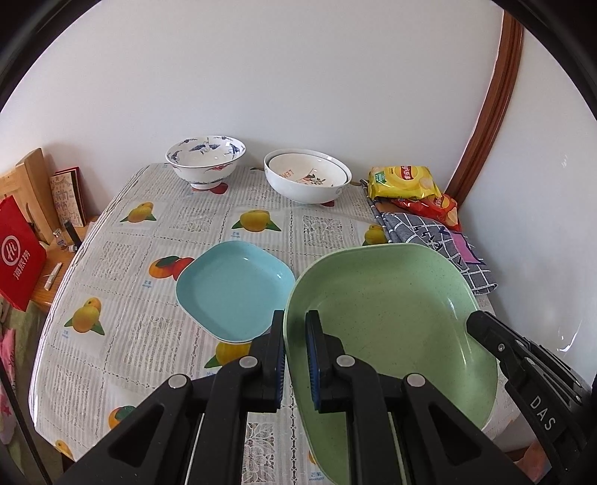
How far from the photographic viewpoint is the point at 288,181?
0.414 metres

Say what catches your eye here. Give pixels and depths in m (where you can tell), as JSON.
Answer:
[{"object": "fruit-print tablecloth", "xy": [149, 239], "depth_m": 0.349}, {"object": "blue-and-white footed bowl", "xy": [205, 160], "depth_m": 0.503}, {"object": "light blue square plate", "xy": [235, 289], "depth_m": 0.310}, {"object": "desk", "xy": [123, 336], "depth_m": 0.235}, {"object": "red paper bag", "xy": [19, 254]}]

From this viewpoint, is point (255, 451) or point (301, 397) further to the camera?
point (255, 451)

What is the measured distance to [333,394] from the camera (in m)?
0.066

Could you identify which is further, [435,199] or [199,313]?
[435,199]

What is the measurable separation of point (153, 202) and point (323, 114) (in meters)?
0.455

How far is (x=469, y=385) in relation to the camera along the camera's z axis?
0.113 meters

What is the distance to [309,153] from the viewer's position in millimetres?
541

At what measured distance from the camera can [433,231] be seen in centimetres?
43.9

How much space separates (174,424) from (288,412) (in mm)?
220

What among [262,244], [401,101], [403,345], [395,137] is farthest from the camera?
[395,137]

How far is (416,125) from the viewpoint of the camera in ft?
1.647

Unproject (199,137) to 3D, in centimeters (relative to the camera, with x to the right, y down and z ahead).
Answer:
(-23.7, -30.3, 47.8)

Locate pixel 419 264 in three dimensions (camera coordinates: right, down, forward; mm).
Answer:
(95, 3, 155)

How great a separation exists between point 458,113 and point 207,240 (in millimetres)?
760

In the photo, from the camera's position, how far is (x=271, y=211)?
44.5 centimetres

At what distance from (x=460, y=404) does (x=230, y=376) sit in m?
0.160

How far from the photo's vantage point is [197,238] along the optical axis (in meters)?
0.370
